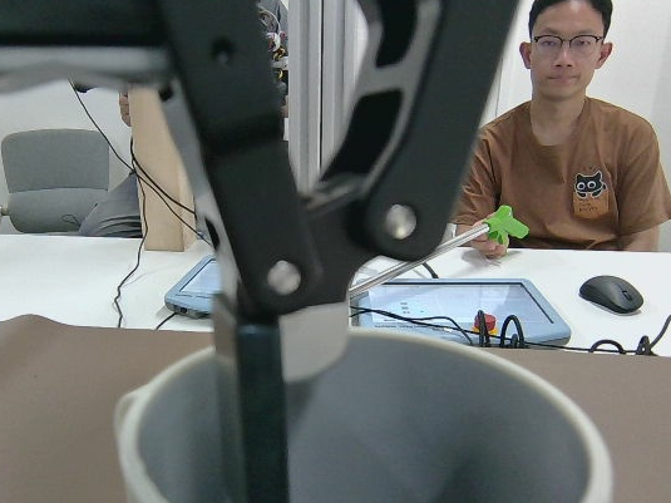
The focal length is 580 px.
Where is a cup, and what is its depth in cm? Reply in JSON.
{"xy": [443, 468], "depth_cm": 13.9}
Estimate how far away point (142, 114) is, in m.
1.20
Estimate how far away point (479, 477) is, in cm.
13.4
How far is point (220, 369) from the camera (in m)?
0.11
